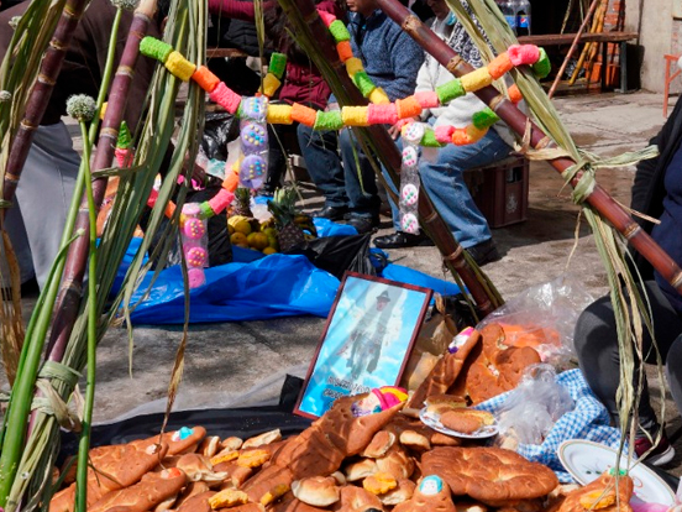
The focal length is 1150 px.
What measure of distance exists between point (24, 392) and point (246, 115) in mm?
814

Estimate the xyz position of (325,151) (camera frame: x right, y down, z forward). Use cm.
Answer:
(-9, -61, 673)

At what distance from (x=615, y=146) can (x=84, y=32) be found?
5009 mm

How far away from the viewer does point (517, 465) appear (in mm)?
3159

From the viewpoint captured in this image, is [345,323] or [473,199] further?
[473,199]

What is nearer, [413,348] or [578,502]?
[578,502]

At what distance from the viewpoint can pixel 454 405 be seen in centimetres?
365

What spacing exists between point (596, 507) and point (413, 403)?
2.84ft

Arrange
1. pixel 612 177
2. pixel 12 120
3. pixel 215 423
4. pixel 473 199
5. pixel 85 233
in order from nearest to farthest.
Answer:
pixel 85 233 < pixel 12 120 < pixel 215 423 < pixel 473 199 < pixel 612 177

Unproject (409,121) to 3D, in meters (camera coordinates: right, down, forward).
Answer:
(0.17, -0.33, 2.83)

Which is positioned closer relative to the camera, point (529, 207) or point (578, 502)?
point (578, 502)

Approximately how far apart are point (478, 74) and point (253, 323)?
2.73m

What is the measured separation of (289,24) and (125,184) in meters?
1.02

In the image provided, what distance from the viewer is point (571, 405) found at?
3.65 m

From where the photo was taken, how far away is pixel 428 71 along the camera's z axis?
565cm

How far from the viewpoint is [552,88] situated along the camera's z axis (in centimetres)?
1003

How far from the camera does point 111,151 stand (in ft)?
8.56

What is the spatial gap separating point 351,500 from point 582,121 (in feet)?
22.9

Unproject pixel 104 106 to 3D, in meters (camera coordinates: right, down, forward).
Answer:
(-0.55, -0.35, 2.71)

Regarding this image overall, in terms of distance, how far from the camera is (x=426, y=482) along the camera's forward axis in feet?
10.1

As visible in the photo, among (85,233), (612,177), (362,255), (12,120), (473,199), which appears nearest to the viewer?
(85,233)

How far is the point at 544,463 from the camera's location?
3.46 m

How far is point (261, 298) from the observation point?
17.5ft
